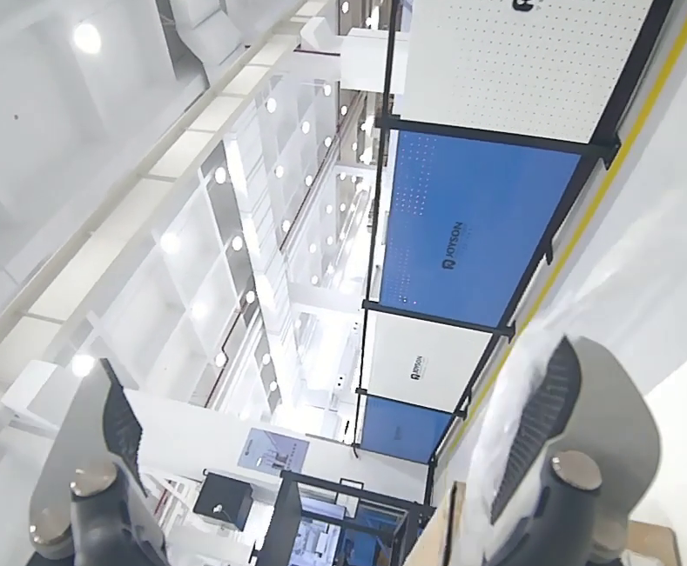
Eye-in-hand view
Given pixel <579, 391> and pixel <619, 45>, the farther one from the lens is pixel <619, 45>.
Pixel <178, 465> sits three hundred eighty-four centimetres from the camera.
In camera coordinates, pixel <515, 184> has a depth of two hundred nine centimetres.
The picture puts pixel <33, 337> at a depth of three hundred fifty-three centimetres.
